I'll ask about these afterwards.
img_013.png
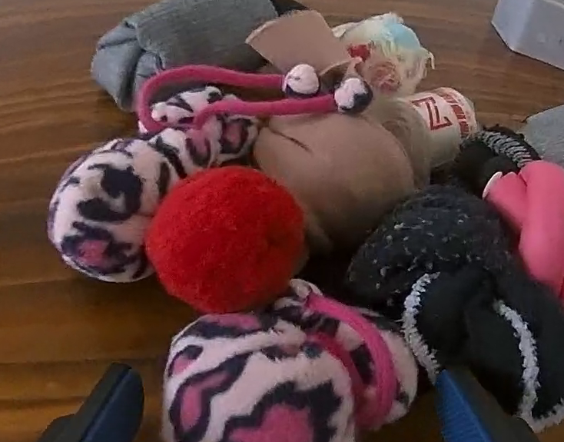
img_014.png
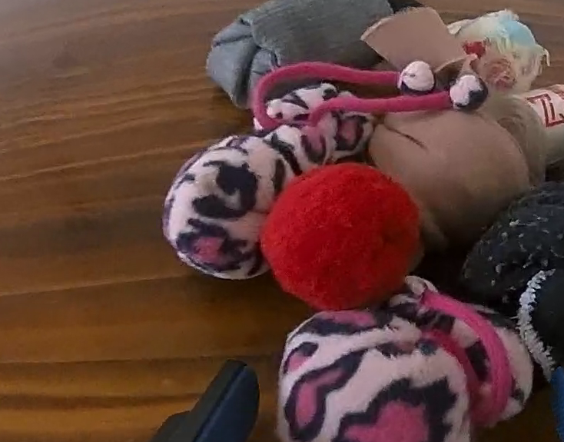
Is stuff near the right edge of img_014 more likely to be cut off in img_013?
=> No.
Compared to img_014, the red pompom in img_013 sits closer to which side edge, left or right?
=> Left.
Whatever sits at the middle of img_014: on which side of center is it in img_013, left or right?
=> Left.
